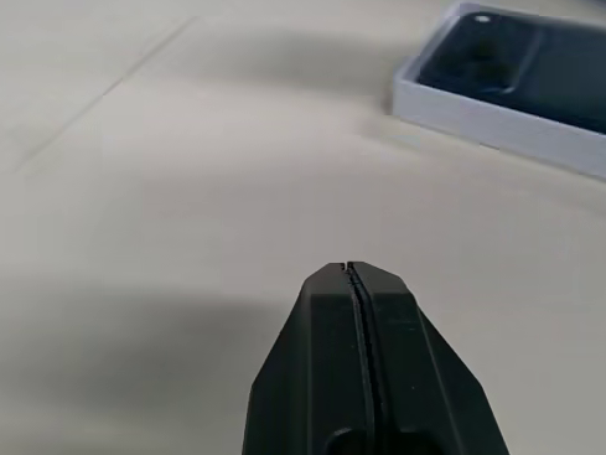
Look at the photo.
Could you estimate how far the white box at (524, 134) is from the camera in meters? Reply in plain English.
It's roughly 0.200 m from the lens.
Could you estimate how far the point at (478, 399) is from the camera in meters? Reply in plain English.
It's roughly 0.063 m from the lens.
Could you estimate how far the point at (393, 301) is from the camera in meters? Reply in plain English.
It's roughly 0.074 m from the lens.
Could you estimate how far the point at (348, 128) is from the camera in meters? Reply in plain English.
It's roughly 0.218 m from the lens.
Could you estimate how far the point at (434, 336) is from the camera in meters? Reply in plain English.
It's roughly 0.070 m from the lens.
Could you estimate how far the point at (92, 96) is from the camera in meters? Reply in plain English.
It's roughly 0.248 m from the lens.
